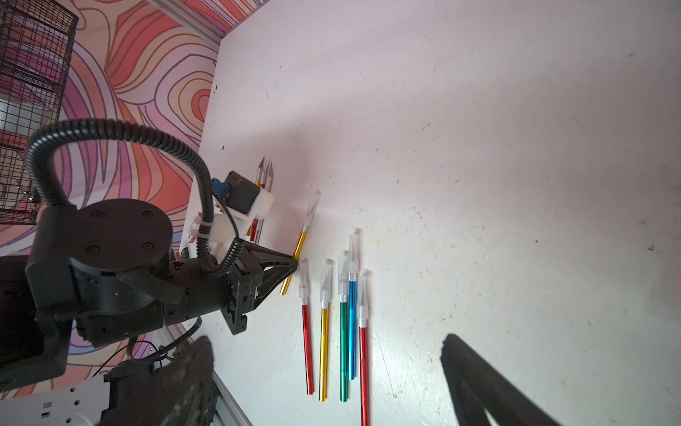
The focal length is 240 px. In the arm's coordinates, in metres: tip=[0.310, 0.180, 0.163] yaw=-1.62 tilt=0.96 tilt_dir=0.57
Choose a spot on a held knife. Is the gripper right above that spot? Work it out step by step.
Held knife: pixel (299, 248)
Going straight down, the gripper lands at: (441, 313)
Offset right in the image: about -0.180 m
Offset up in the image: about 0.067 m
Image right, in the arm's axes = (cos(yaw), sin(yaw)) = (cos(-1.62), sin(-1.62)) = (-0.049, -0.999)
Image up, in the arm's axes = (-sin(yaw), cos(yaw)) = (0.999, -0.049)
Move = offset right * image right + offset up * image up = -0.180 * (-0.049, -0.999) + 0.067 * (0.999, -0.049) = (0.076, 0.177) m
New position = tip + move = (0.310, 0.180) + (0.076, 0.177) = (0.386, 0.357) m
Distance to move = sqrt(0.076^2 + 0.177^2) = 0.193 m
Lined up (within 0.02 m)? 0.193 >= 0.02, so no
